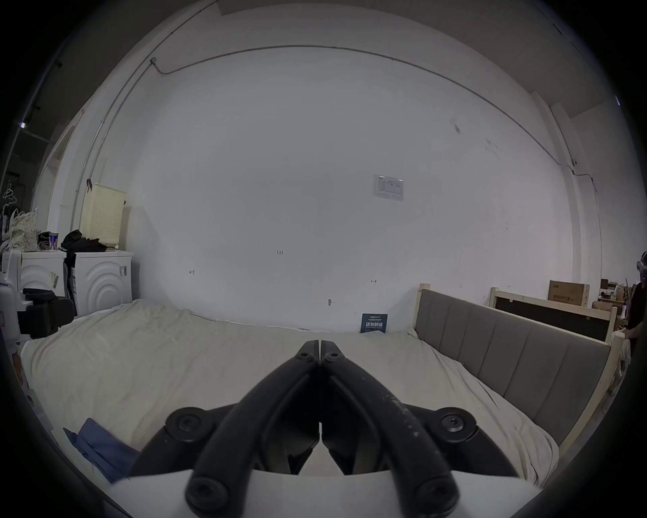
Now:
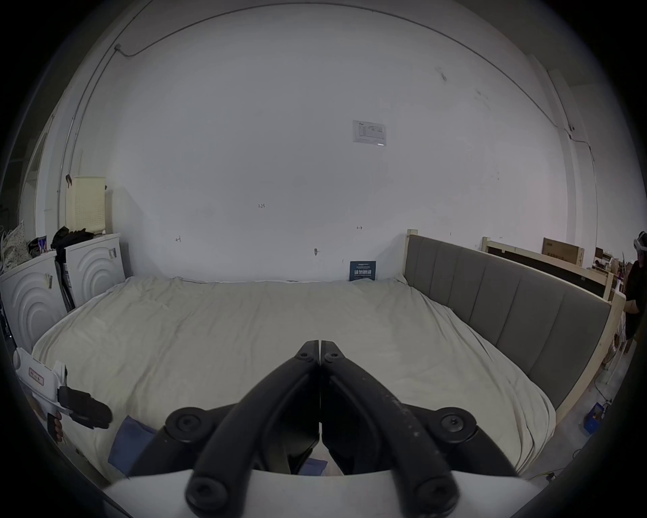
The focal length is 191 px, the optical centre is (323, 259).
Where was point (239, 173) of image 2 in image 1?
[260, 217]
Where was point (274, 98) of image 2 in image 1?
[300, 145]
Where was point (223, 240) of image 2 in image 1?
[238, 281]
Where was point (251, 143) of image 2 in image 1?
[275, 189]
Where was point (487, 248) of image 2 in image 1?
[496, 298]
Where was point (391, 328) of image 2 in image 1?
[404, 384]
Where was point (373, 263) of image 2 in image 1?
[385, 316]
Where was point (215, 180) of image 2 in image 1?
[236, 220]
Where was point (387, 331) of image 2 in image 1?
[400, 386]
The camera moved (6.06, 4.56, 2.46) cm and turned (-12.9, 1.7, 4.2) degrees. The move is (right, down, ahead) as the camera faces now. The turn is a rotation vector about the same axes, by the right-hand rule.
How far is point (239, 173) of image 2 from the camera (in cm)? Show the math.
Match in image 1: (260, 217)
Lens distortion: too large to triangulate
Depth by eye ≈ 104.1 cm
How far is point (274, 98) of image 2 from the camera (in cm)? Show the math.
Match in image 1: (300, 145)
Lens distortion: too large to triangulate
Depth by eye ≈ 93.5 cm
